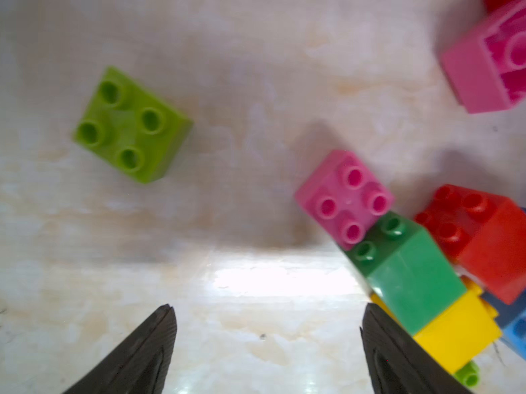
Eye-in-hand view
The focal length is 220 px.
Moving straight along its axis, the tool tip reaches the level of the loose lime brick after 1.0 inches.
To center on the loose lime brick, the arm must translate left.
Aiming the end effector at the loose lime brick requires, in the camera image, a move up.
